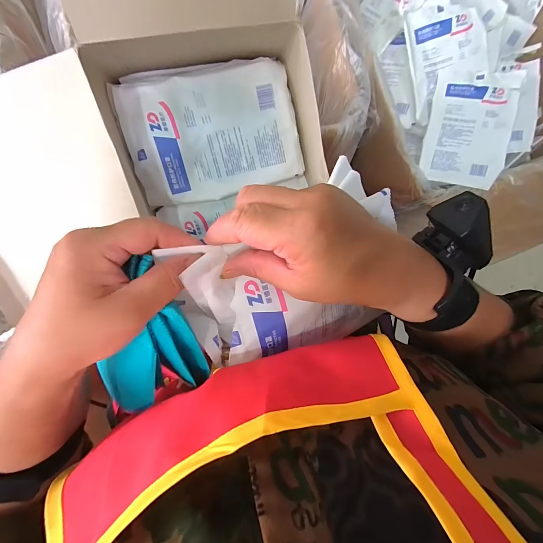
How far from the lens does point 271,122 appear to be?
0.334 metres

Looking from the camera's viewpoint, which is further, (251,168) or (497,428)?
(251,168)

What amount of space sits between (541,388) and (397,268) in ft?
0.492

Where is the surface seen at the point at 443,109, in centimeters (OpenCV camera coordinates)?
(29.4, -27.8, 48.0)

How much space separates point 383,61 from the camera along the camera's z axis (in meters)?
0.548

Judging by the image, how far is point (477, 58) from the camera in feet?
1.595

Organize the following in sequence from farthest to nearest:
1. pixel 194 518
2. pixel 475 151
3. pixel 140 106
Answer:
pixel 475 151 > pixel 140 106 > pixel 194 518

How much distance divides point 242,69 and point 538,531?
0.408 m

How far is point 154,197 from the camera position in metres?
0.332

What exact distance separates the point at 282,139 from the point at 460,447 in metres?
0.331

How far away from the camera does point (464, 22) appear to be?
1.562ft

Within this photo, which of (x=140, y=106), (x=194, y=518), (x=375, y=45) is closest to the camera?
(x=194, y=518)

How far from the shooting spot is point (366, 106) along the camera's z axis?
463mm

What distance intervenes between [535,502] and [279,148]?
35.3 cm

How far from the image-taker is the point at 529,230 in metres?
0.623

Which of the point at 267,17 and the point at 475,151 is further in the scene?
the point at 475,151

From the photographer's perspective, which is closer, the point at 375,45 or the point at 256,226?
the point at 256,226

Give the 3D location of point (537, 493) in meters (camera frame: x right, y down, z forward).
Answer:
(0.124, 0.104, 0.131)

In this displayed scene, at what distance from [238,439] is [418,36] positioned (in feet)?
2.146

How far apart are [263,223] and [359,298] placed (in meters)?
0.077

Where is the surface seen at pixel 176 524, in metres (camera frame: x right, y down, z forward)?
(-0.044, 0.119, 0.132)

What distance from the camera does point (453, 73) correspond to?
0.486 meters

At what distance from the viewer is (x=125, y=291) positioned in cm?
16.5
